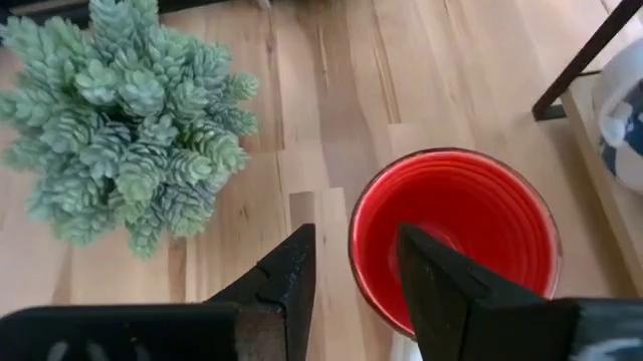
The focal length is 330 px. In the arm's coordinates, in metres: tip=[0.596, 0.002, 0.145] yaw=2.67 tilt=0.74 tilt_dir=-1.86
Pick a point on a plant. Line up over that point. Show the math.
Plant: at (127, 114)
Where the gripper would land: (365, 254)
Error right in the image ~ -0.119 m
Error up in the image ~ 0.068 m
Image right, in the arm's axes = (cos(yaw), sin(yaw)) = (cos(2.67), sin(2.67)) = (-0.891, 0.454)
Image up, in the arm's axes = (-sin(yaw), cos(yaw)) = (-0.454, -0.891)
Move = error right * image right + error up * image up = -0.119 * (-0.891, 0.454) + 0.068 * (-0.454, -0.891) = (0.075, -0.115) m
Target = tip + move = (0.596, 0.002) + (0.075, -0.115) = (0.671, -0.113) m
Length of the move = sqrt(0.075**2 + (-0.115)**2) = 0.137 m
Lined up already (within 0.02 m)? 0.137 >= 0.02, so no
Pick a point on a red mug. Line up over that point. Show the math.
Red mug: at (454, 238)
Where the gripper would land: (365, 254)
Error right in the image ~ 0.047 m
Error up in the image ~ 0.013 m
Image right, in the arm's axes = (cos(yaw), sin(yaw)) = (cos(2.67), sin(2.67)) = (-0.891, 0.454)
Image up, in the arm's axes = (-sin(yaw), cos(yaw)) = (-0.454, -0.891)
Move = error right * image right + error up * image up = 0.047 * (-0.891, 0.454) + 0.013 * (-0.454, -0.891) = (-0.048, 0.010) m
Target = tip + move = (0.596, 0.002) + (-0.048, 0.010) = (0.548, 0.012) m
Length of the move = sqrt((-0.048)**2 + 0.010**2) = 0.049 m
Lined up already (within 0.02 m)? 0.049 >= 0.02, so no
